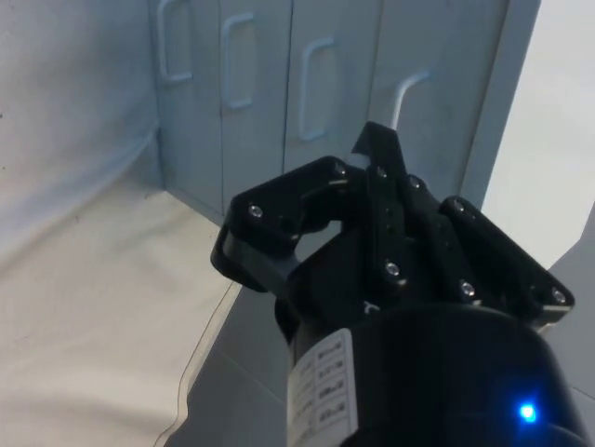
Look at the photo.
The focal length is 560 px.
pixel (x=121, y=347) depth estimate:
0.656 m.
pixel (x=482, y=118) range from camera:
0.310 m.
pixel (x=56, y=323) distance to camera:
0.572 m.
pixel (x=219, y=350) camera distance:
1.529 m.
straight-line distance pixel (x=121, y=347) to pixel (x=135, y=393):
0.082 m.
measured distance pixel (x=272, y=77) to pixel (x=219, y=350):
1.204 m.
